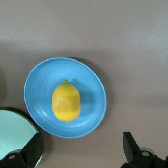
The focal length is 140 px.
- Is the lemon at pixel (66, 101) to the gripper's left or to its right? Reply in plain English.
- Left.
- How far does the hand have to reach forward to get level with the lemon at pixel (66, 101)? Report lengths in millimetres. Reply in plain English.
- I'd say 111 mm.
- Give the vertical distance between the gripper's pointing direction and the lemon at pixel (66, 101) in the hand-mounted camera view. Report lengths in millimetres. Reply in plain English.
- Nudge it 13 mm up.
